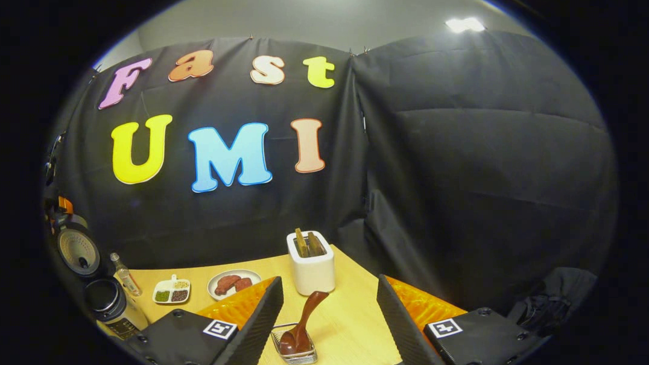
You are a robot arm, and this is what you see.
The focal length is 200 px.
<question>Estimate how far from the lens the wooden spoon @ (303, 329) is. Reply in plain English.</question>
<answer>The camera is separated from the wooden spoon @ (303, 329) by 259 mm.</answer>
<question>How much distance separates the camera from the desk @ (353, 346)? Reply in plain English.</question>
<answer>The desk @ (353, 346) is at a depth of 286 mm.</answer>
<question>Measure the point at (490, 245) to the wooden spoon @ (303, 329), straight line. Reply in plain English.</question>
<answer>The point at (490, 245) and the wooden spoon @ (303, 329) are 765 mm apart.</answer>
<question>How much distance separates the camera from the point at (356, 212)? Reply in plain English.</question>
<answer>Along the camera's viewing axis, the point at (356, 212) is 1080 mm out.</answer>
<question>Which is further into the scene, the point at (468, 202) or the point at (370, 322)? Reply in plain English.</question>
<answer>Comparing how far the point at (468, 202) and the point at (370, 322) are from the camera, the farther is the point at (468, 202).</answer>
